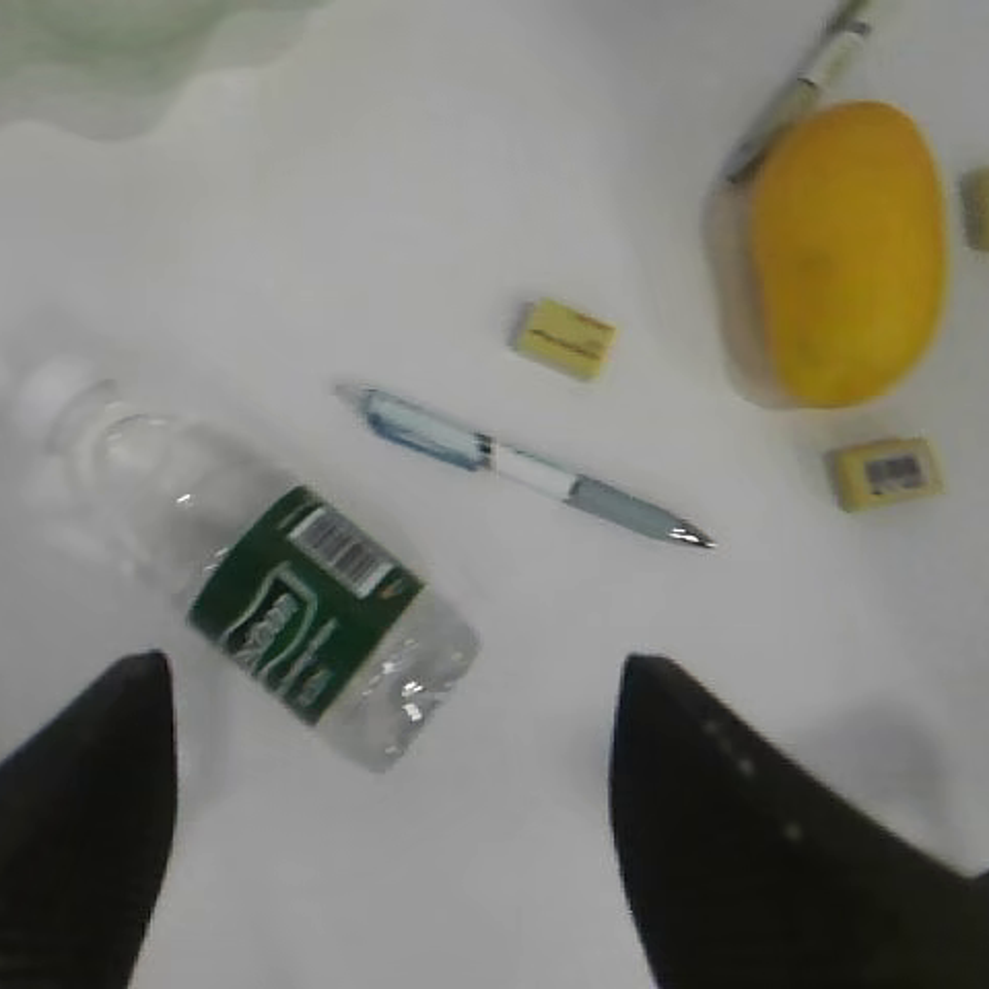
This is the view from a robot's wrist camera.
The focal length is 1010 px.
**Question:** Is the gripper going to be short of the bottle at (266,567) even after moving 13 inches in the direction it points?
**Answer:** No.

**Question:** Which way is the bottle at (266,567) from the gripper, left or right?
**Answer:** left

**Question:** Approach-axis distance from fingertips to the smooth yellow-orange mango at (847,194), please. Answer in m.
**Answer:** 0.262

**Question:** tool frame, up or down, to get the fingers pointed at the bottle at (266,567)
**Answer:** down

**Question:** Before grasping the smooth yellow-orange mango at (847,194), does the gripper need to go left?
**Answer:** No.

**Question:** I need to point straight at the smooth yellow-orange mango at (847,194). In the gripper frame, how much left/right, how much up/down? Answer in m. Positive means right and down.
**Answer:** 0.161, -0.031

